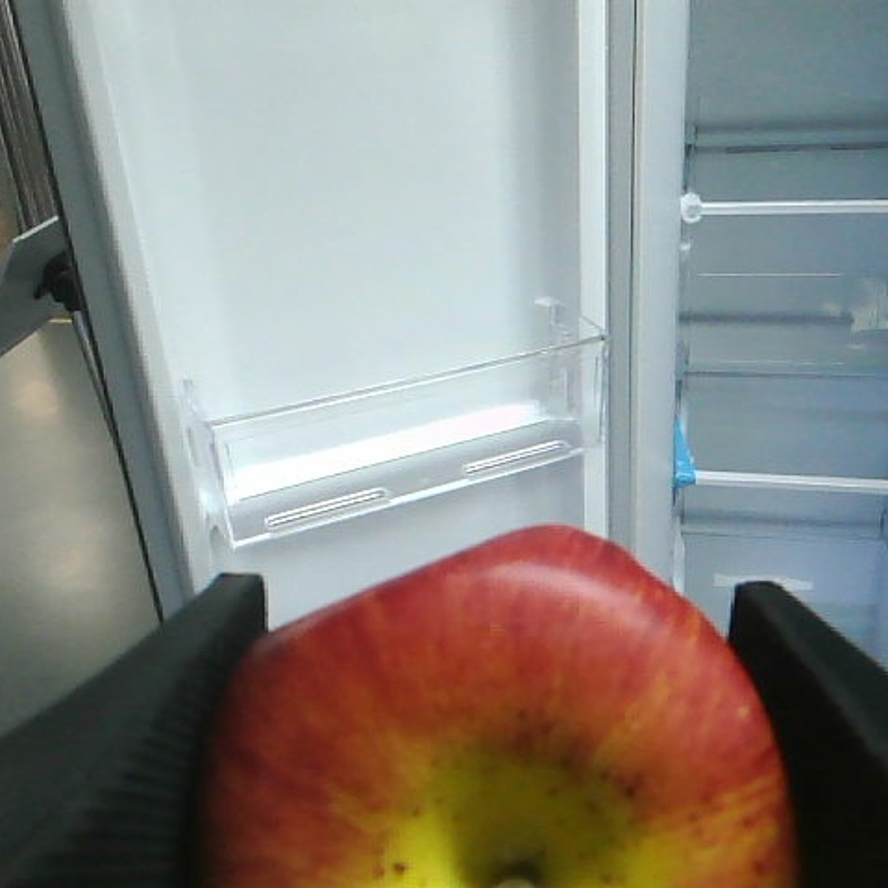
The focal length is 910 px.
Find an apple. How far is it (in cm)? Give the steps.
Position in the image: (515, 716)
Edges: (221, 707), (761, 707)
Size in the image = 761 - 221 = 540 px
Real size ~ 5.1 cm
Distance from the camera = focal length * real size / size in the image = 910 * 5.1 / 540 = 8.6 cm
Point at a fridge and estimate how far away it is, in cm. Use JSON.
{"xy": [716, 285], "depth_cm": 115.5}
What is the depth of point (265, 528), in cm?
57.0
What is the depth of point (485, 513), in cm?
66.8
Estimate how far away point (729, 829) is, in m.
0.065
